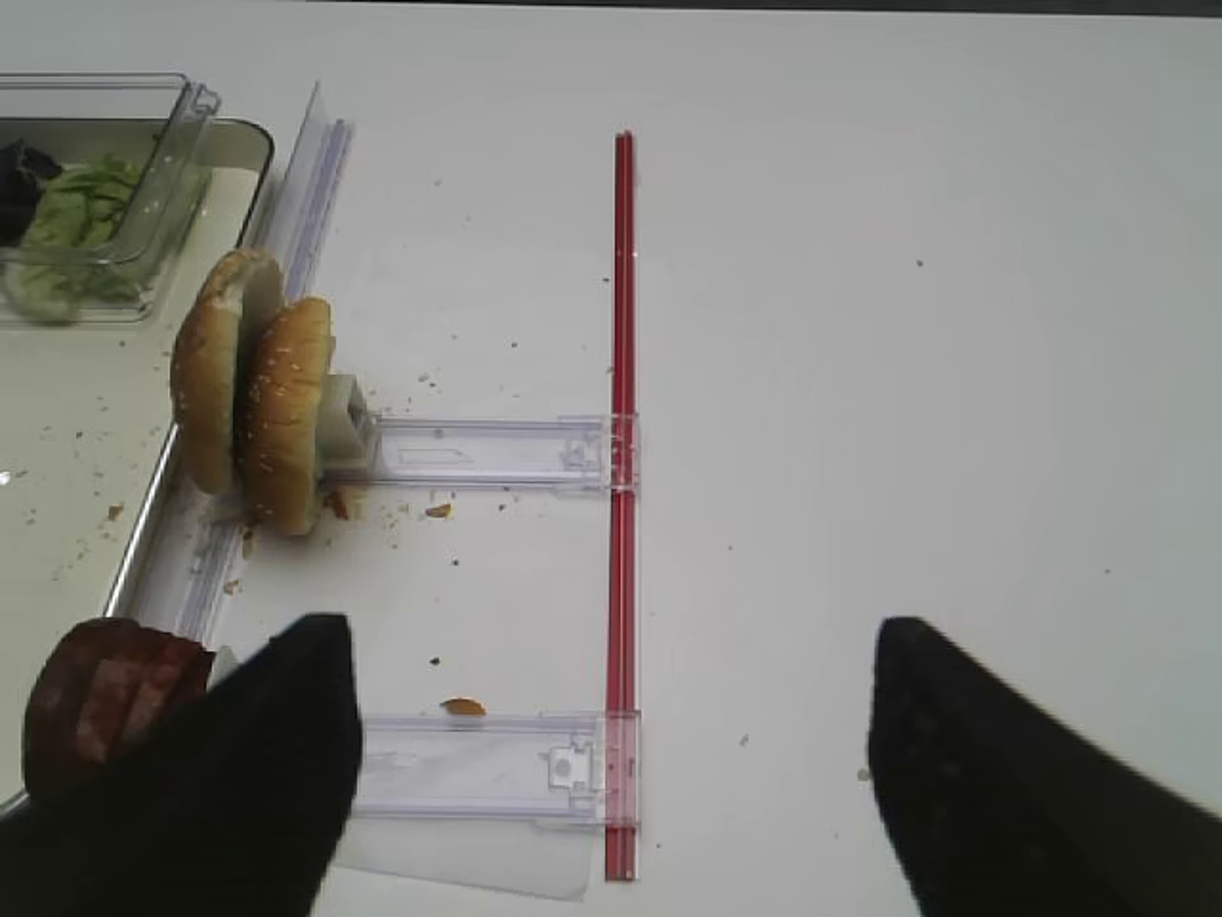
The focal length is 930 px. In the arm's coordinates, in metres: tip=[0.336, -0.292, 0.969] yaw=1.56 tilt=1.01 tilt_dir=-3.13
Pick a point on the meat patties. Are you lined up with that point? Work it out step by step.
Meat patties: at (105, 698)
Spot straight below the gripper: below the picture
Offset right in the picture ≈ -0.154 m
Offset up in the picture ≈ 0.055 m
Picture right, in the arm's axes = (cos(yaw), sin(yaw)) = (cos(1.56), sin(1.56)) = (0.011, 1.000)
Picture up, in the arm's axes = (-sin(yaw), cos(yaw)) = (-1.000, 0.011)
Move = offset right × picture right + offset up × picture up = -0.154 × (0.011, 1.000) + 0.055 × (-1.000, 0.011) = (-0.057, -0.153) m
Target = tip + move = (0.336, -0.292) + (-0.057, -0.153) = (0.279, -0.445) m
Distance to move = √((-0.057)² + (-0.153)²) = 0.163 m
Lined up (within 0.02 m)? 0.163 ≥ 0.02, so no
